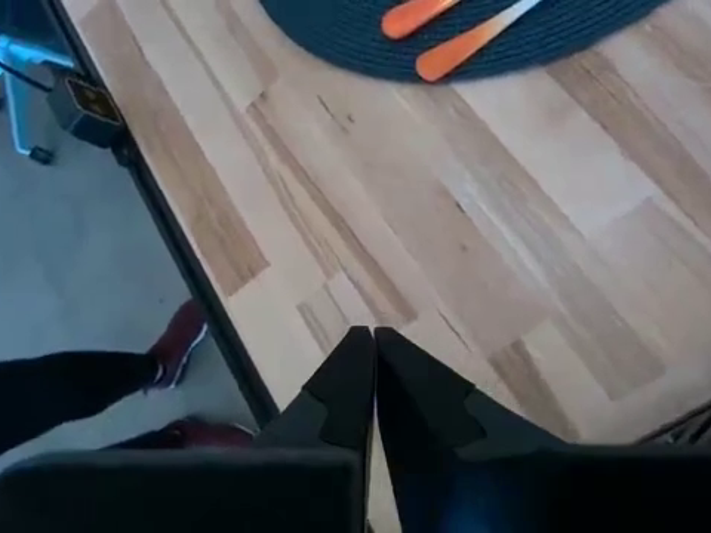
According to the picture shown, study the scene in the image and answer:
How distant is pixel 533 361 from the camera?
0.286m

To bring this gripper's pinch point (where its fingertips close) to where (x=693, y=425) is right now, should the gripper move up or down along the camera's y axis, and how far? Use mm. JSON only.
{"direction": "down", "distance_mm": 57}

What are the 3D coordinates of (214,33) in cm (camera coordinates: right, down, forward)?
(-11.9, -19.6, 39.6)

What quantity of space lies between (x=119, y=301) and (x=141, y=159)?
1118mm

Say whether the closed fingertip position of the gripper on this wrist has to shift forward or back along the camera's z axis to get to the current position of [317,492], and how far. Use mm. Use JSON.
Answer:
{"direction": "back", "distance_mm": 75}

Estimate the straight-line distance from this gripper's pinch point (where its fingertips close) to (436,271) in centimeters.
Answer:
20.8

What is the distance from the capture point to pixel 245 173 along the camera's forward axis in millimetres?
371

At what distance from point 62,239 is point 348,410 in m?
1.732

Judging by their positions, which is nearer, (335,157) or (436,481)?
(436,481)

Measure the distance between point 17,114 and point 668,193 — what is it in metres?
1.966

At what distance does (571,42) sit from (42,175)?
1782mm

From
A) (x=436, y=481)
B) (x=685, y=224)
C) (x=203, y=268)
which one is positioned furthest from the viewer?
(x=203, y=268)

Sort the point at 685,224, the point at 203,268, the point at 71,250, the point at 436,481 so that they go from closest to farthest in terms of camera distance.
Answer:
the point at 436,481, the point at 685,224, the point at 203,268, the point at 71,250

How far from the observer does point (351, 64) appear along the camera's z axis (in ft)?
1.135

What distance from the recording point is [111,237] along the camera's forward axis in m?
1.428

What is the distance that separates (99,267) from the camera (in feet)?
4.691

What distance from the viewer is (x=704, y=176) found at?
0.871 feet

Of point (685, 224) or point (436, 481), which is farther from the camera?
point (685, 224)

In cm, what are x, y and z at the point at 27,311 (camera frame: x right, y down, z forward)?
(-109.3, 15.0, 153.1)

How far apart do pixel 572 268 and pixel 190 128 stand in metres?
0.309

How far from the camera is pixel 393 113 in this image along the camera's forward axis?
0.334m

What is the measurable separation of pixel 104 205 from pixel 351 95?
136.3 cm

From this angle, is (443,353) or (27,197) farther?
(27,197)

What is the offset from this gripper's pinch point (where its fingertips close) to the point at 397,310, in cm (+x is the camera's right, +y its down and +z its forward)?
(2.2, 1.0, 20.9)

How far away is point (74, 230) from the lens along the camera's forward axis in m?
1.493

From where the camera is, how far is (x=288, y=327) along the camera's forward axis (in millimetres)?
345

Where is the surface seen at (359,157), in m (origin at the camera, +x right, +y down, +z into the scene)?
(0.002, -0.077, 0.339)
